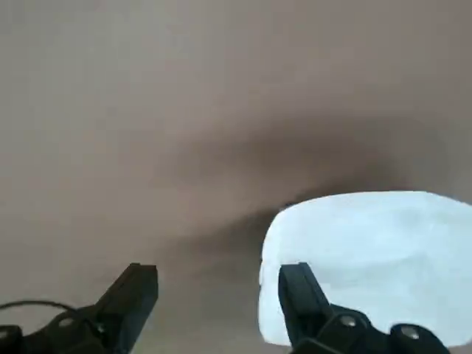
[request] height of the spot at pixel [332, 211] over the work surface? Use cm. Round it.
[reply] 3 cm.
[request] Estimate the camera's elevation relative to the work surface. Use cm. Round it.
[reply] 19 cm.
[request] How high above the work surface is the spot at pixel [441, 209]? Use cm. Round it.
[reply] 3 cm.
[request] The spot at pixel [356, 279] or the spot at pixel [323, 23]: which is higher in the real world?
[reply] The spot at pixel [356, 279].
